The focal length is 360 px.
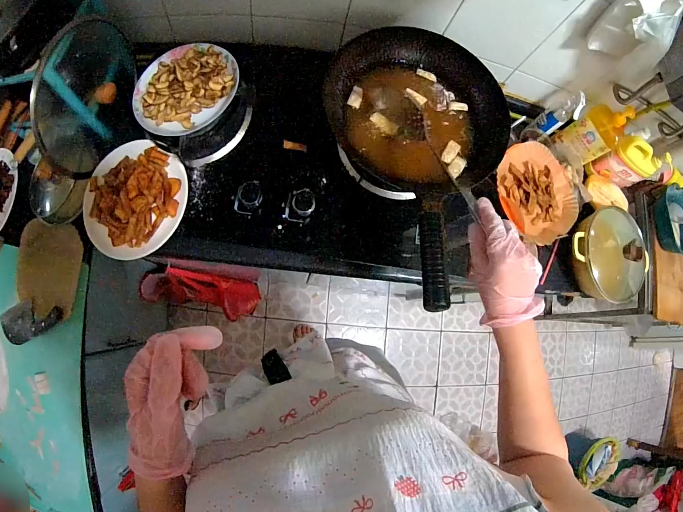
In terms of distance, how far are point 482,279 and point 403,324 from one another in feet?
3.802

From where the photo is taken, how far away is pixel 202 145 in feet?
1.995

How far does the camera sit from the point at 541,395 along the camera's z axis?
0.356 meters

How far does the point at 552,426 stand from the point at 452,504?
0.239 m

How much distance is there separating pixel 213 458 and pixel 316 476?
107 mm

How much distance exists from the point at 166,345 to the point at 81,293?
564mm

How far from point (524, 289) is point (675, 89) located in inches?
22.11

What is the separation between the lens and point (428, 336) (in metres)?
1.513

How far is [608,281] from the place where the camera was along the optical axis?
746mm

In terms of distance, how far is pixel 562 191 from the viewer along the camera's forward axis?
72.9 cm

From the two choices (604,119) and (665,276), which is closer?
(604,119)

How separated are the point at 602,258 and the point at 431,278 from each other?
65.0cm

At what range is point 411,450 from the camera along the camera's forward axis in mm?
244

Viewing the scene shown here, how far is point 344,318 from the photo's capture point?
146.9 cm

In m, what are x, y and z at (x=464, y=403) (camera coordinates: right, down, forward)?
(0.545, 0.671, 1.461)

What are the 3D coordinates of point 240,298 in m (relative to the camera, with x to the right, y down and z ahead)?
(-0.327, 0.134, 1.121)

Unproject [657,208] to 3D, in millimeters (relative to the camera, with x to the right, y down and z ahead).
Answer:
(1080, -170, 872)

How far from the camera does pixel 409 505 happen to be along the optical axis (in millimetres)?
198

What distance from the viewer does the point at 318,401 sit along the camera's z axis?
1.135ft
